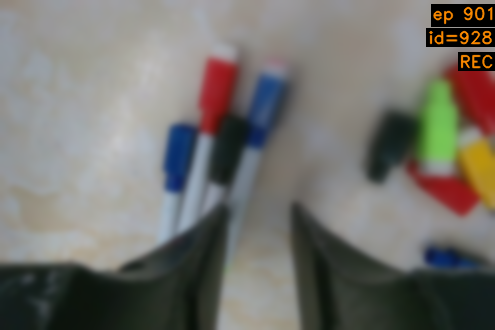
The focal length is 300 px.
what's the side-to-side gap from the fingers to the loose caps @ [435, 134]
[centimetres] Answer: Right: 7.6 cm.
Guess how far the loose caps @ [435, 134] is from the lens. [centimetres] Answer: Approx. 12.6 cm.
